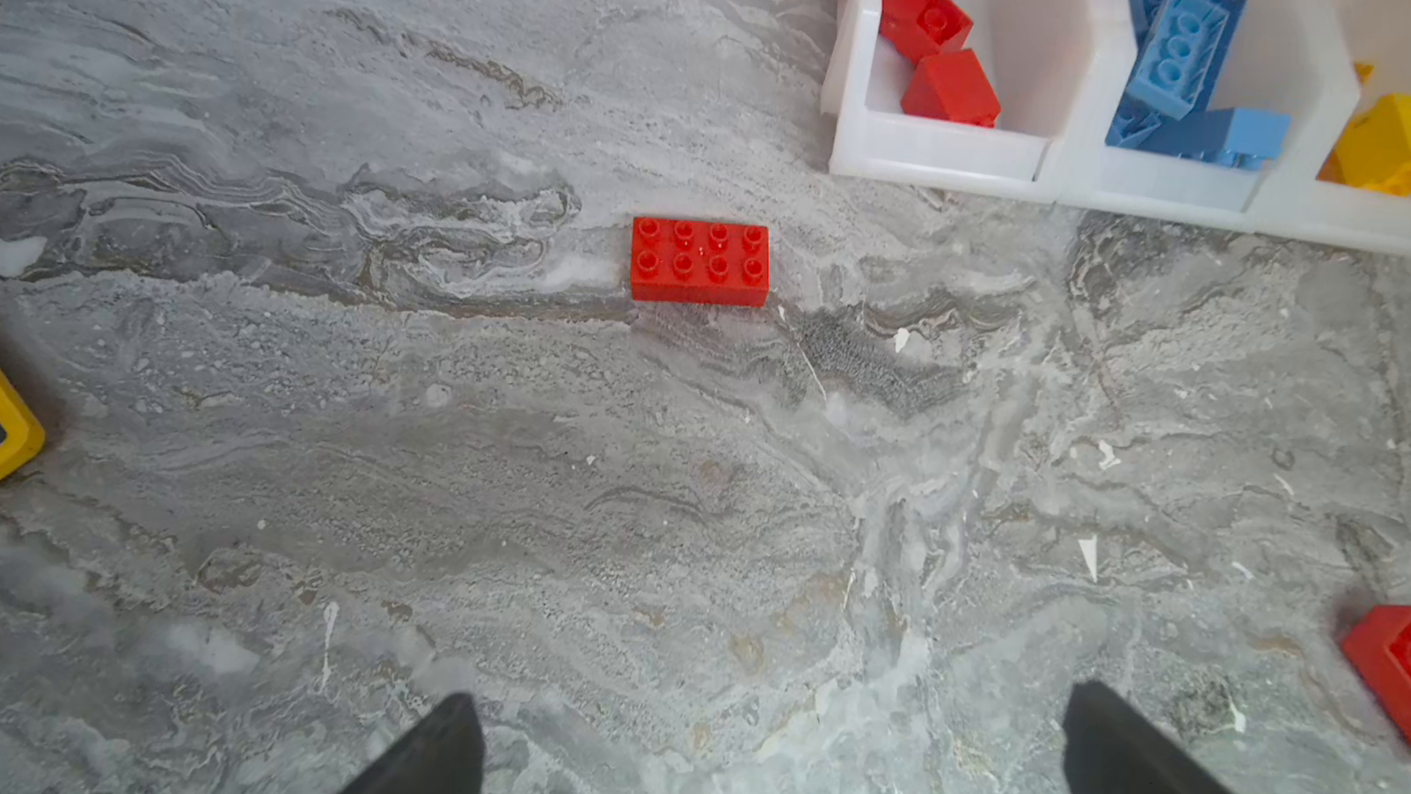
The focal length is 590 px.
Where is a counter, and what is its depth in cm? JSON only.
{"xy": [770, 524], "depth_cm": 26.5}
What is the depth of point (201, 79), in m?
0.282
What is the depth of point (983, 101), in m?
0.309
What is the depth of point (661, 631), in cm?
24.6
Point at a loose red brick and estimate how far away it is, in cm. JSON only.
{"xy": [699, 262], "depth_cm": 27.5}
